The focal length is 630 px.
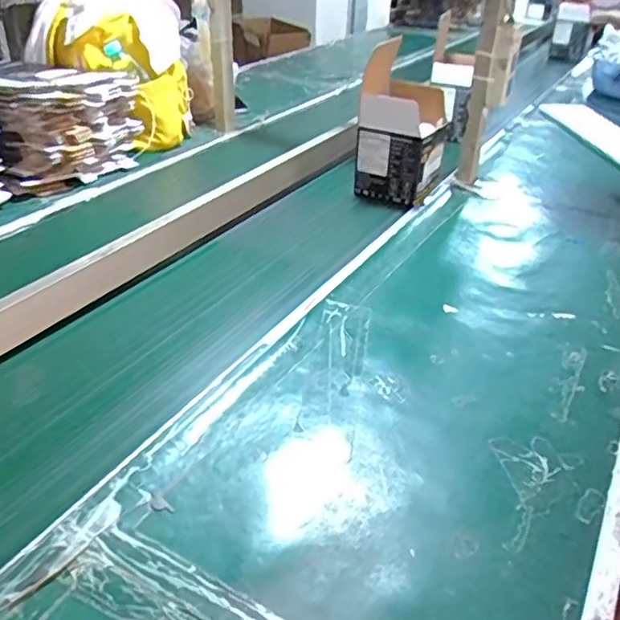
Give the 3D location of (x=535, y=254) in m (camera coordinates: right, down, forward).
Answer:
(0.358, -0.087, 0.997)

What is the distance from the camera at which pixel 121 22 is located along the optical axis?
1.29m

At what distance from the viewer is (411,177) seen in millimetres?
1116

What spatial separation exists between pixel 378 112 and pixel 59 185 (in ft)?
1.98

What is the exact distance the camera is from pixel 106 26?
4.239 ft

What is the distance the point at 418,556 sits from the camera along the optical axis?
1.686 ft

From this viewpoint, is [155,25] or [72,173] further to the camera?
[155,25]

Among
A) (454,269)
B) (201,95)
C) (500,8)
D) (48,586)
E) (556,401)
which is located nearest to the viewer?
(48,586)

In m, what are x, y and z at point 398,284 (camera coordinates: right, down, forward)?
(0.123, -0.035, 0.868)

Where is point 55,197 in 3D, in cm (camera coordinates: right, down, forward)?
(-45.8, -20.2, 113.1)

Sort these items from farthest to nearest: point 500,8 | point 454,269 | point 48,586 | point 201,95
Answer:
point 201,95, point 500,8, point 454,269, point 48,586

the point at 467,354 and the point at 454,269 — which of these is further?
the point at 454,269

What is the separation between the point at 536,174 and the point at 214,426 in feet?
3.26

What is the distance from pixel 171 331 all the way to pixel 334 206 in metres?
0.47

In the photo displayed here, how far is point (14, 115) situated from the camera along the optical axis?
112.3cm

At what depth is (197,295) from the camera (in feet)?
2.81

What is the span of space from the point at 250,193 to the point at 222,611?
2.395 ft

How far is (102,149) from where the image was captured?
1.22 metres

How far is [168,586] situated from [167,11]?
4.144ft

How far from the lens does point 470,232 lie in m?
1.05

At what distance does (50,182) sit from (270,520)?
861mm

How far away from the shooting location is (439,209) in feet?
3.63

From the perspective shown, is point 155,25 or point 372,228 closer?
point 372,228
